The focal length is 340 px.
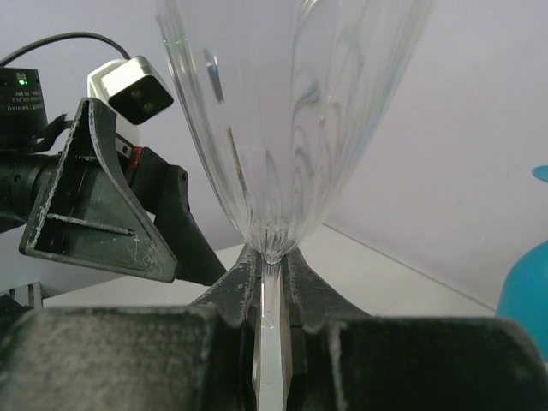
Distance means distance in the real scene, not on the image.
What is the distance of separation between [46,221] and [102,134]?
0.06m

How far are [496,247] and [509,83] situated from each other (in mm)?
305

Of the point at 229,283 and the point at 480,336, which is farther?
the point at 229,283

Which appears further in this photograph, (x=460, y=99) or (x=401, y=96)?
(x=401, y=96)

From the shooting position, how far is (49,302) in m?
0.62

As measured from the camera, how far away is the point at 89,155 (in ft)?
0.68

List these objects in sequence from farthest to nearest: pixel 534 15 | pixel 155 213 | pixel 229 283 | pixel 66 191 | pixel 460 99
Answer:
1. pixel 460 99
2. pixel 534 15
3. pixel 155 213
4. pixel 66 191
5. pixel 229 283

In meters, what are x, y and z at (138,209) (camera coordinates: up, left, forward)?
(-0.002, 0.081, 0.196)

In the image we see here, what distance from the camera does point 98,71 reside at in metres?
0.26

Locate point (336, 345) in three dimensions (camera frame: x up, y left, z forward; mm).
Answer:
(-16, -7, 38)

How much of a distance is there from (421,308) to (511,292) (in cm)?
34.4

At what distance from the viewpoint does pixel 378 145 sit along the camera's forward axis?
32.49 inches

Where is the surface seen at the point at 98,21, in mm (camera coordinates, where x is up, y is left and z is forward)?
(324, 314, 584)

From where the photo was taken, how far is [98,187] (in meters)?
0.20

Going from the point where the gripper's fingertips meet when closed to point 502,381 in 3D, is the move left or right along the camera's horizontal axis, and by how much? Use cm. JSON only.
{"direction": "right", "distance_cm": 2.2}

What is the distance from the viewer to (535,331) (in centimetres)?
30.2

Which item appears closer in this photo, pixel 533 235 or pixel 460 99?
pixel 533 235

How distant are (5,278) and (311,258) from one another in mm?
637

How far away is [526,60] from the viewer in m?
0.55

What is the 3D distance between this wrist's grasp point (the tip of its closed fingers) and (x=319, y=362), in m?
0.11

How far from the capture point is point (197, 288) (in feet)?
2.22

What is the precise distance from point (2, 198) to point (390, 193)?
2.476 ft

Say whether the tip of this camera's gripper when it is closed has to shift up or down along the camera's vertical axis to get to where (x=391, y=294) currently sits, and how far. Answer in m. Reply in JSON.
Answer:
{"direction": "down", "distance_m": 0.167}

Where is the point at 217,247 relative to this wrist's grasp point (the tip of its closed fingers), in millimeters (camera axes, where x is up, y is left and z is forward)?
(-96, 156, 752)

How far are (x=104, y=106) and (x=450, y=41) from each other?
66.9 cm

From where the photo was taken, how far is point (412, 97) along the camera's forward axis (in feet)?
2.39

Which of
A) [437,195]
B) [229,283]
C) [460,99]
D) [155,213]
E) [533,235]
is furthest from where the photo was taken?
[437,195]
